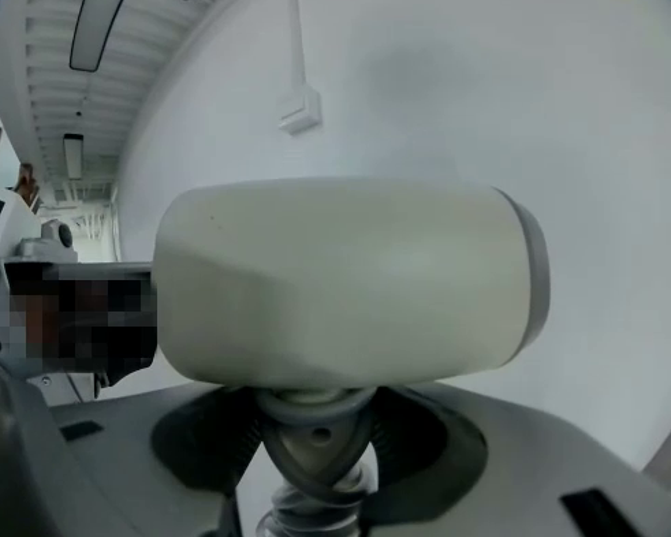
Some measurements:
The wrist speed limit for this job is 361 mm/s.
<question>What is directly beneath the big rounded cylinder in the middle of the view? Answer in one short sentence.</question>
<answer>A grey ringed support with black parts on either side is beneath it.</answer>
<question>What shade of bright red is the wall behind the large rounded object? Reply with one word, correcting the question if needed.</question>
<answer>White</answer>
<question>In this picture, how far from the camera is the point at (313, 444)? In mm, please.</question>
<answer>79 mm</answer>
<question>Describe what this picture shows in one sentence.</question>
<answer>A wide-angle view shows a large, pale, rounded cylindrical object on a grey and black mount, with a plain wall behind it and a ceiling with light fixtures at the upper left.</answer>
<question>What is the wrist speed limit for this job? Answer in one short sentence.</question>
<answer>The wrist speed limit is 361 mm/s.</answer>
